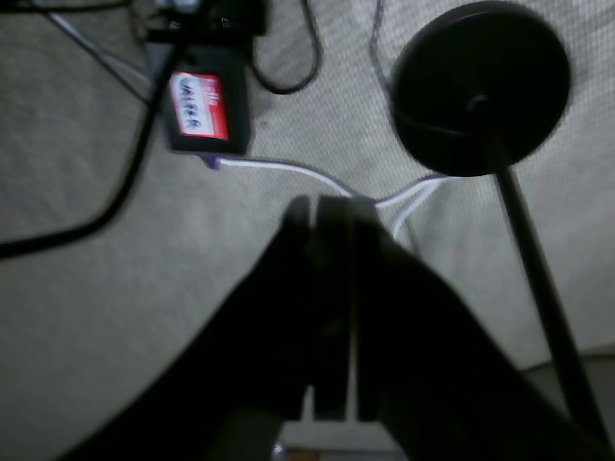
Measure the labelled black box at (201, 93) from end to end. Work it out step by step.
True size ≈ 12.2 cm
Edge pixels: (201, 44), (201, 154)
Size in the image = 154 - 44 = 110 px
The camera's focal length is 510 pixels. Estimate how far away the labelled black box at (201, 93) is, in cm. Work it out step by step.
Distance from the camera = focal length · true size / size in the image = 510 · 12.2 / 110 = 56.6 cm
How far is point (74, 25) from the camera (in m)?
0.564
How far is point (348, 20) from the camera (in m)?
0.563
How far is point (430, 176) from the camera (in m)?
0.732
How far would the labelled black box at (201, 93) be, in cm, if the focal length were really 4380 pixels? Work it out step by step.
Distance from the camera = focal length · true size / size in the image = 4380 · 12.2 / 110 = 485.8 cm
